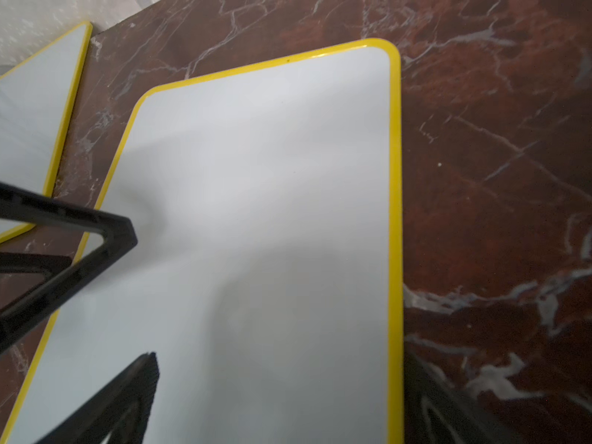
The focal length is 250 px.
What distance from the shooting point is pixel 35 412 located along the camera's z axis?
0.135 meters

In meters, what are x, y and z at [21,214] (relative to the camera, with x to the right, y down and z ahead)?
(-0.104, -0.002, 0.086)

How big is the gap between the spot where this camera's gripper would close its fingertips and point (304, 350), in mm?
19

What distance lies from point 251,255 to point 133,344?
8.2cm

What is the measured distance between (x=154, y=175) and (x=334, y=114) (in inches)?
5.24

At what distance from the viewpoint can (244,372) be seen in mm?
114

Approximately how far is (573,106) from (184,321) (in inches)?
8.19

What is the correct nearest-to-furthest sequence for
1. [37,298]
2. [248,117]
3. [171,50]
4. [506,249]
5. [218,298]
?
[37,298] → [506,249] → [218,298] → [248,117] → [171,50]

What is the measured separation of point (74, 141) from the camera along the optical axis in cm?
23.2

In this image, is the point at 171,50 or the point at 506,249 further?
the point at 171,50

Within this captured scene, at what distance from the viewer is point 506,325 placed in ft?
0.324

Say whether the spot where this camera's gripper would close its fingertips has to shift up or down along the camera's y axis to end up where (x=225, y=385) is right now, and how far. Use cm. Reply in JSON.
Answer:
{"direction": "down", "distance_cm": 2.0}

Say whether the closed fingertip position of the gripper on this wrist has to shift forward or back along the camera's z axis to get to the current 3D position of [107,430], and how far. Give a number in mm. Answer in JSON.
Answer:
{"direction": "back", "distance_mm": 30}

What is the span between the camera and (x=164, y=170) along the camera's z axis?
6.92 inches

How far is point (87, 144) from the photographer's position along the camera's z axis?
22.3 centimetres

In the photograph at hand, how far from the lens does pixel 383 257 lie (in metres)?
0.117

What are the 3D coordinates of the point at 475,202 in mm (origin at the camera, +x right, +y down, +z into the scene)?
(79, -8, 117)

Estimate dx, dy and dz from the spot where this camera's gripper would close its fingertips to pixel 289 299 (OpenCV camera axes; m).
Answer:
(0.003, -0.016, 0.026)

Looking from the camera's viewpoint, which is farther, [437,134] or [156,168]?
[156,168]

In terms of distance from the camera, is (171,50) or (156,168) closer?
(156,168)

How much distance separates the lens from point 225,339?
0.121 metres

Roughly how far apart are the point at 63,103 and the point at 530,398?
1.365 ft

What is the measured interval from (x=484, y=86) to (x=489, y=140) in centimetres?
3.1

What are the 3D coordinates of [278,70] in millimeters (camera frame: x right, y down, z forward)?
(-13, -102, 180)

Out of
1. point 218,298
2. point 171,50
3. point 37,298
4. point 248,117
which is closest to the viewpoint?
point 37,298

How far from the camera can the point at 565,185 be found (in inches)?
4.35

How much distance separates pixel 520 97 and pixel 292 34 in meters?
0.151
